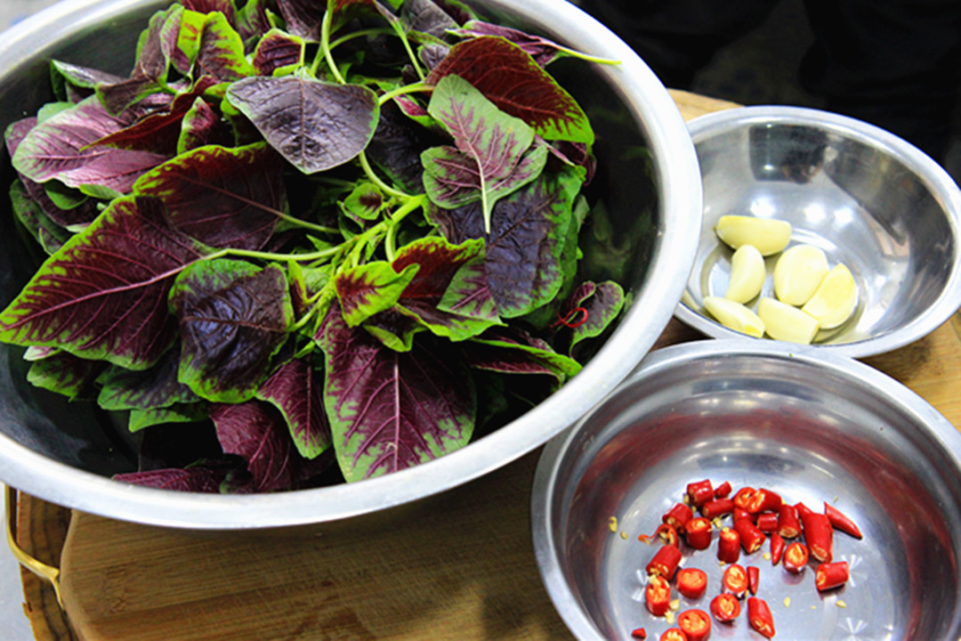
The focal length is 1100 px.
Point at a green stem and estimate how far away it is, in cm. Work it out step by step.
Position in the image: (327, 46)
Opposite edges: (324, 12), (338, 82)
Size in pixels = √((338 − 324)² + (82 − 12)²) = 71 px
Actual size ≈ 2.5 cm
Depth = focal length × actual size / size in pixels = 1100 × 2.5 / 71 = 38.7 cm
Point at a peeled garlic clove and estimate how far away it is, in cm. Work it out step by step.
Position in the image: (755, 232)
Opposite edges: (714, 228), (790, 238)
Size in pixels = √((790 − 714)² + (238 − 228)²) = 77 px
Actual size ≈ 3.6 cm
Depth = focal length × actual size / size in pixels = 1100 × 3.6 / 77 = 51.4 cm
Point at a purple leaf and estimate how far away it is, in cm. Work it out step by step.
Position in the image: (392, 400)
Opposite edges: (319, 338), (467, 440)
Size in pixels = √((467 − 319)² + (440 − 338)²) = 180 px
Actual size ≈ 5.6 cm
Depth = focal length × actual size / size in pixels = 1100 × 5.6 / 180 = 34.2 cm
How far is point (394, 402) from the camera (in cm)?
34.5
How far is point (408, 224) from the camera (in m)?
0.370
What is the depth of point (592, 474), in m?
0.416
